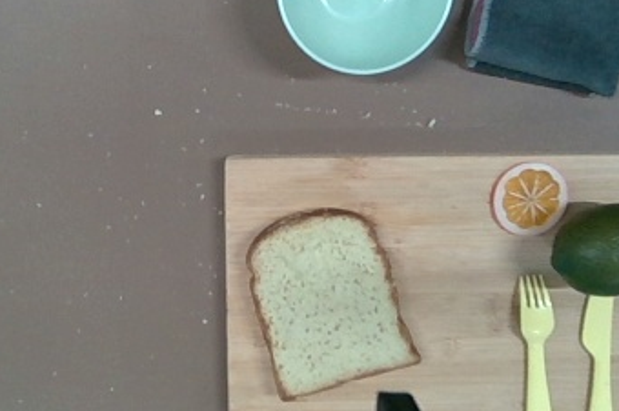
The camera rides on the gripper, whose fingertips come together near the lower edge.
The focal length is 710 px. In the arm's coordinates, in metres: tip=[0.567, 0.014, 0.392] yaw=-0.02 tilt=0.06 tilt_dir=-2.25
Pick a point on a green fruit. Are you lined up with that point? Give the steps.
Green fruit: at (614, 248)
Where the gripper would land: (220, 147)
Gap right in the image: about 0.274 m
Gap up in the image: about -0.061 m
Image right, in the arm's axes = (cos(yaw), sin(yaw)) = (cos(-0.02), sin(-0.02)) = (1.000, -0.020)
Image up, in the arm's axes = (-sin(yaw), cos(yaw)) = (0.020, 1.000)
Move = gap right * image right + gap up * image up = 0.274 * (1.000, -0.020) + (-0.061) * (0.020, 1.000) = (0.273, -0.066) m
Target = tip + move = (0.567, 0.014) + (0.273, -0.066) = (0.840, -0.052) m
Distance to move = sqrt(0.273^2 + (-0.066)^2) = 0.281 m
Lined up (within 0.02 m)? 0.281 >= 0.02, so no
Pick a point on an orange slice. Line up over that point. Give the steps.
Orange slice: at (530, 195)
Where the gripper would land: (220, 147)
Gap right in the image: about 0.236 m
Gap up in the image: about -0.034 m
Image right, in the arm's axes = (cos(yaw), sin(yaw)) = (cos(-0.02), sin(-0.02)) = (1.000, -0.020)
Image up, in the arm's axes = (-sin(yaw), cos(yaw)) = (0.020, 1.000)
Move = gap right * image right + gap up * image up = 0.236 * (1.000, -0.020) + (-0.034) * (0.020, 1.000) = (0.235, -0.039) m
Target = tip + move = (0.567, 0.014) + (0.235, -0.039) = (0.802, -0.025) m
Distance to move = sqrt(0.235^2 + (-0.039)^2) = 0.238 m
Lined up before the move (within 0.02 m)? 0.238 >= 0.02, so no
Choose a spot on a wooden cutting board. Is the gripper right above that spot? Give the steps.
Wooden cutting board: at (457, 266)
Where the gripper would land: (220, 147)
Gap right in the image: about 0.186 m
Gap up in the image: about -0.093 m
Image right, in the arm's axes = (cos(yaw), sin(yaw)) = (cos(-0.02), sin(-0.02)) = (1.000, -0.020)
Image up, in the arm's axes = (-sin(yaw), cos(yaw)) = (0.020, 1.000)
Move = gap right * image right + gap up * image up = 0.186 * (1.000, -0.020) + (-0.093) * (0.020, 1.000) = (0.184, -0.097) m
Target = tip + move = (0.567, 0.014) + (0.184, -0.097) = (0.751, -0.083) m
Distance to move = sqrt(0.184^2 + (-0.097)^2) = 0.208 m
Lined up (within 0.02 m)? 0.208 >= 0.02, so no
